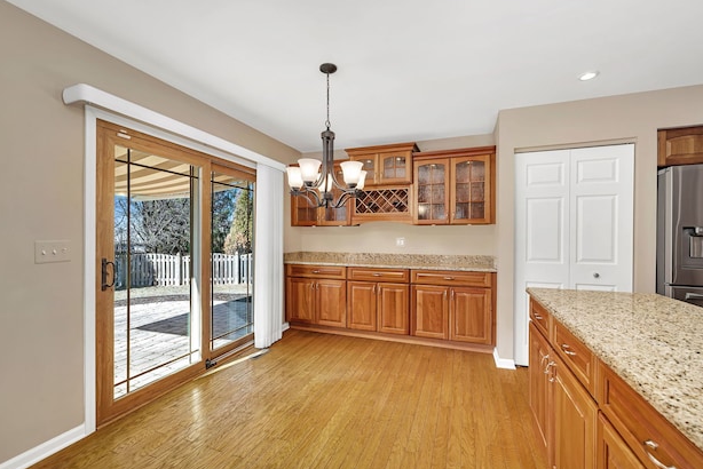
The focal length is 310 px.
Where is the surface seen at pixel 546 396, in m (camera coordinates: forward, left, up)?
(1.65, -1.05, -0.87)

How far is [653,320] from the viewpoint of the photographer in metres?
1.33

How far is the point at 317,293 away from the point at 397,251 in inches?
48.9

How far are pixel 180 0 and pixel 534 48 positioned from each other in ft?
7.31

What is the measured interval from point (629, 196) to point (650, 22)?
4.88ft

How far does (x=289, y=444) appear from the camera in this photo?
6.37 feet

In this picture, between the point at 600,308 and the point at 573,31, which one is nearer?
the point at 600,308

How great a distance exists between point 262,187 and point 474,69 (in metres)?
2.42

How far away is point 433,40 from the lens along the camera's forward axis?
2.02 m

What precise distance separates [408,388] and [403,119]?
8.84 feet

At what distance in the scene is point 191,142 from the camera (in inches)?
109

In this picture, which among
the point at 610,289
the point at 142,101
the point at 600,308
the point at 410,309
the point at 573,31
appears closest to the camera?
the point at 600,308

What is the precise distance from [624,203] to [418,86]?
7.04 feet

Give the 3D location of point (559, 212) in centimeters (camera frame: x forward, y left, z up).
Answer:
(294, -200, 21)

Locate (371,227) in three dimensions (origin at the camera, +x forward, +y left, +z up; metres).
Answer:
(4.45, -0.29, 0.11)

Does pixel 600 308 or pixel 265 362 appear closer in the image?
pixel 600 308

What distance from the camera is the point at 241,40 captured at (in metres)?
2.04

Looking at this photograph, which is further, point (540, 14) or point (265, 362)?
point (265, 362)

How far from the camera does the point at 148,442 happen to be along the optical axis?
1.96 metres

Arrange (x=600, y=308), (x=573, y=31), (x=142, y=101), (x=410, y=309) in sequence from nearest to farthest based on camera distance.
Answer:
(x=600, y=308)
(x=573, y=31)
(x=142, y=101)
(x=410, y=309)

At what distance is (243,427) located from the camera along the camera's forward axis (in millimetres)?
2107

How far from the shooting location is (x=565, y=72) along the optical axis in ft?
7.84

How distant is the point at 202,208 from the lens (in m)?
2.92
